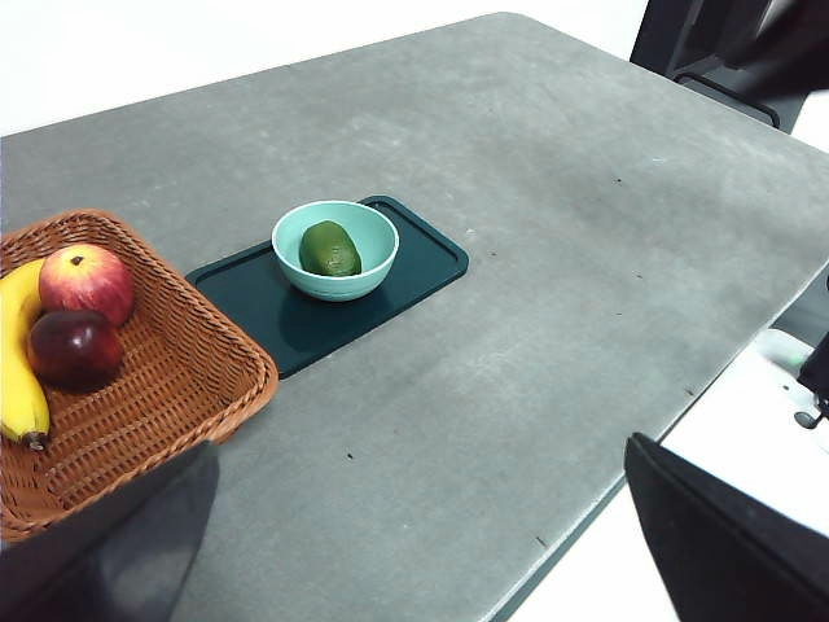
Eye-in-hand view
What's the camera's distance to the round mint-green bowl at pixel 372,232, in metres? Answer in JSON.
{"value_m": 0.613}
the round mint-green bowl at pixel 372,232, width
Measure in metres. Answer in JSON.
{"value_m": 0.119}
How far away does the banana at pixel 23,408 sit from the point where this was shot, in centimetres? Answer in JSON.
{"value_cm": 41.7}
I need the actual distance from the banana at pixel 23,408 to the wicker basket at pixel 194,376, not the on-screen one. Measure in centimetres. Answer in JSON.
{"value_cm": 12.0}
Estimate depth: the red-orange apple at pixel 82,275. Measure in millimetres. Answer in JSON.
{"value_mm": 473}
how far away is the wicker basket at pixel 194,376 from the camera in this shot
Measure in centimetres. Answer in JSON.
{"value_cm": 49.3}
